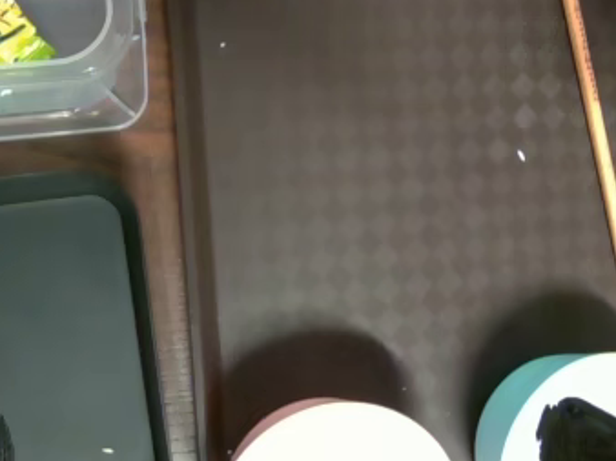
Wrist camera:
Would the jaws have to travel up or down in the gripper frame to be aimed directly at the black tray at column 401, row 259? down
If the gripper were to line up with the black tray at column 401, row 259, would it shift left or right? right
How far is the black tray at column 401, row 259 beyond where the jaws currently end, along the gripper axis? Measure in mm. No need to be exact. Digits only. 208
